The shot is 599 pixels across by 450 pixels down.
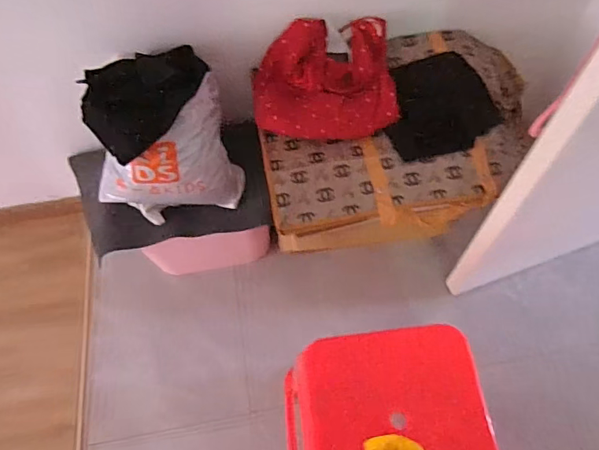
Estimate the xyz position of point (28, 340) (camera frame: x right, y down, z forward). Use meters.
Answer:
(-0.993, 0.424, 1.721)

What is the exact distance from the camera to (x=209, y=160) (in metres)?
1.035

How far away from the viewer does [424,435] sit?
70.4 cm

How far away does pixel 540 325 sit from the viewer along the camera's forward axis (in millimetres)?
1241

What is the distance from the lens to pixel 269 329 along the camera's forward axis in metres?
1.318

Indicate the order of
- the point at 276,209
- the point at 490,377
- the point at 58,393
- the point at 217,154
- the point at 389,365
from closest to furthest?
the point at 389,365, the point at 276,209, the point at 217,154, the point at 490,377, the point at 58,393

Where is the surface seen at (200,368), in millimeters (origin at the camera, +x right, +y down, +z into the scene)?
(-272, 396, 1282)

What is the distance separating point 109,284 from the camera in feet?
4.199

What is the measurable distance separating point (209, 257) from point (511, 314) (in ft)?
2.863

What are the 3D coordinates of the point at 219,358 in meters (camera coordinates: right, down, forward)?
(-0.222, 0.375, 1.296)

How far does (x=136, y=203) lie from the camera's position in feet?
3.742

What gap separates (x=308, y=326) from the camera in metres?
1.330

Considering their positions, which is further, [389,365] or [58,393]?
[58,393]

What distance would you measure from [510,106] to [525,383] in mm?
723

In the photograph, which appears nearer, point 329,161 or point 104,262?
point 329,161

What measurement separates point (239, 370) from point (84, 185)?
0.658 meters

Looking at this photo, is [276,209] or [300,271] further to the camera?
[300,271]

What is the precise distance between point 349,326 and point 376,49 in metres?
0.764

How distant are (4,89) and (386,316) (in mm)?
1390

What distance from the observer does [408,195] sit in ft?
3.133

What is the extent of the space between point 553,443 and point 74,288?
162.0 centimetres

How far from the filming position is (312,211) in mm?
948

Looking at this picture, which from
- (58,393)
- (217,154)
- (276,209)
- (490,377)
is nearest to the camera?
(276,209)
